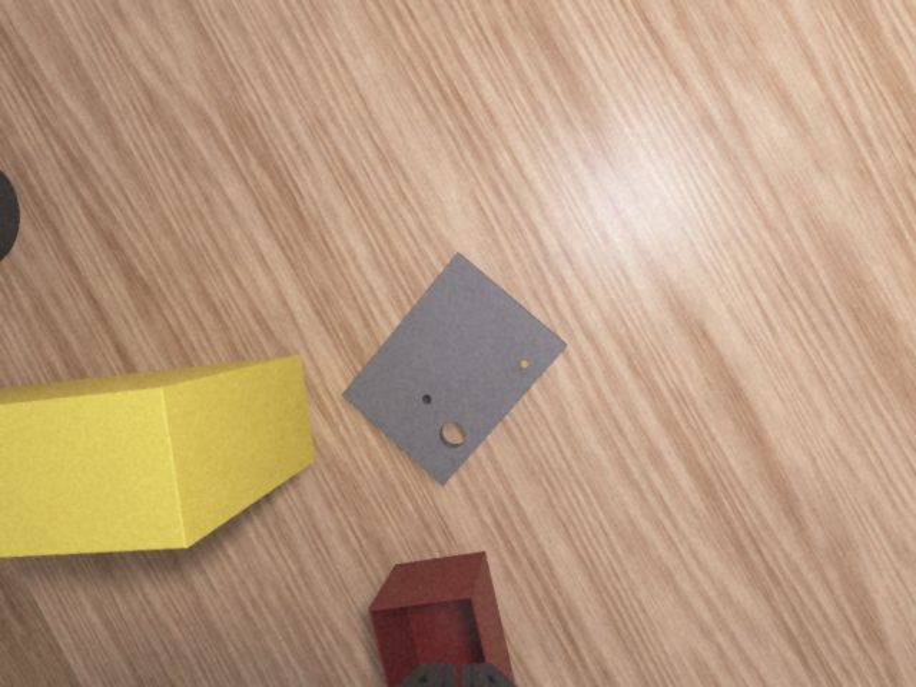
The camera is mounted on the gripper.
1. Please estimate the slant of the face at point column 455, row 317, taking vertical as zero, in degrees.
Roughly 90°
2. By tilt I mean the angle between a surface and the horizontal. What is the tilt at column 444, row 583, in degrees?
Roughly 90°
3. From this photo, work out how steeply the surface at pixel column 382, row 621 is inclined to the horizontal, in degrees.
Roughly 90°
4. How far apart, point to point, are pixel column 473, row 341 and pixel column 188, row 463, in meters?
Roughly 0.19 meters
